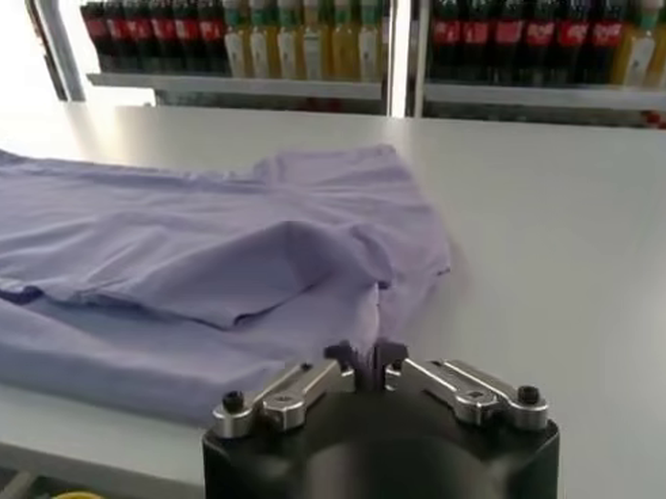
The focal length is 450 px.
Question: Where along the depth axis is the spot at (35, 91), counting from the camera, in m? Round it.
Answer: Roughly 2.26 m.

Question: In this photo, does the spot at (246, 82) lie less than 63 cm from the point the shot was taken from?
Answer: No.

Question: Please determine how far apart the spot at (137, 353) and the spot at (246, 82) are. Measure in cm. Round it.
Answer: Roughly 110 cm.

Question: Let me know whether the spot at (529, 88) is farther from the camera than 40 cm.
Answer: Yes.

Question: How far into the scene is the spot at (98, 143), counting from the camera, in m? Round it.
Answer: Roughly 0.64 m.

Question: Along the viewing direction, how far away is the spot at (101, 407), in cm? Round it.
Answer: Roughly 26 cm.

